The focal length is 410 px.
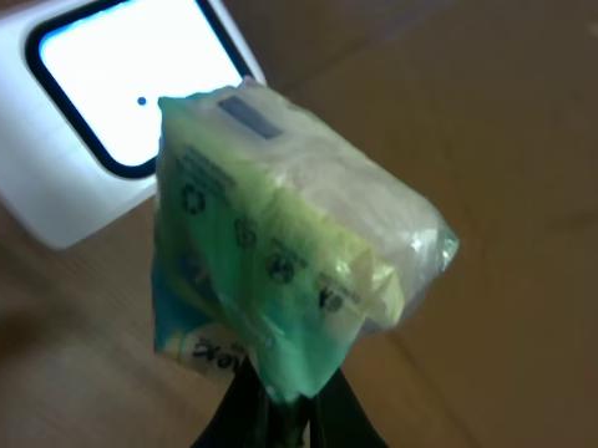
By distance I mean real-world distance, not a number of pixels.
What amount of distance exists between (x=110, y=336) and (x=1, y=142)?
0.361ft

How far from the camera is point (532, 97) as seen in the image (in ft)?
0.63

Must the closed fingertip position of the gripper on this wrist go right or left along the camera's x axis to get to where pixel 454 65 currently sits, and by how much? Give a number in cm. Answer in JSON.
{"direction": "right", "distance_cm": 7.8}

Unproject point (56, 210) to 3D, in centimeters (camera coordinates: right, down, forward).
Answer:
(-10.9, -0.6, 18.1)

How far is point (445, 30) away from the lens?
193 millimetres

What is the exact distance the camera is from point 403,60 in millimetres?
213

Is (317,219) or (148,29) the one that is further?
(148,29)

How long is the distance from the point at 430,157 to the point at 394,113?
34mm

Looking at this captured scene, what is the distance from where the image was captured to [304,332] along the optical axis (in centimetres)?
6.8

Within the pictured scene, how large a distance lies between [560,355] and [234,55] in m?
0.30

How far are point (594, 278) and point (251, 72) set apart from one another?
0.23 m

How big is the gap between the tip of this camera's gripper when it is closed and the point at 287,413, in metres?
0.03

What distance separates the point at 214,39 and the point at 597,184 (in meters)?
0.20

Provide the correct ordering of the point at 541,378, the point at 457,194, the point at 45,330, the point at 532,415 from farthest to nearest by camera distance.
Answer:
the point at 532,415, the point at 541,378, the point at 457,194, the point at 45,330

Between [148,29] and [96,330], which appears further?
[96,330]

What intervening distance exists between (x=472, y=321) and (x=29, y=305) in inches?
11.63

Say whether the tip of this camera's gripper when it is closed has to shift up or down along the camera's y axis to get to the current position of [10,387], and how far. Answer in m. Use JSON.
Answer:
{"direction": "down", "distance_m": 0.042}

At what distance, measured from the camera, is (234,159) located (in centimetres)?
7.1

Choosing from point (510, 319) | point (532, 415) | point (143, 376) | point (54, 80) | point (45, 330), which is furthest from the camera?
point (532, 415)

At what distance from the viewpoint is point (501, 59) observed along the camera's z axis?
189mm

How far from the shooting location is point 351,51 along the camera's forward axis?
8.86 inches

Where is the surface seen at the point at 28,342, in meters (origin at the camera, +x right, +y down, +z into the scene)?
(-0.131, 0.057, 0.194)

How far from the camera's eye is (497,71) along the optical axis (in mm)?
193

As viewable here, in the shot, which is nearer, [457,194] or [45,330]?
[45,330]

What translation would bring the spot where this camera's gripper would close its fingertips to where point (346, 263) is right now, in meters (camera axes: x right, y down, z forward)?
(0.007, -0.028, -0.031)

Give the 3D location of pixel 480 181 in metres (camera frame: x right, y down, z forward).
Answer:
(0.106, -0.025, 0.235)

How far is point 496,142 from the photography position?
0.21 m
